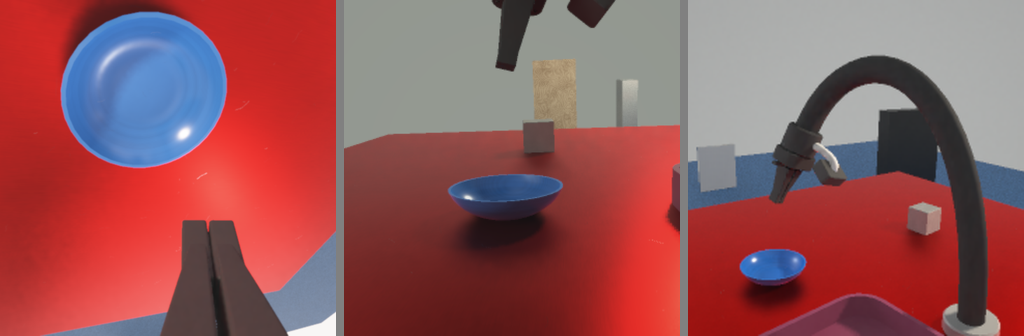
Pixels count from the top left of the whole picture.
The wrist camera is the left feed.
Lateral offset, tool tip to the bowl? left by 4.4 cm
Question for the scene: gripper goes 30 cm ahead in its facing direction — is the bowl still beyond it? nope
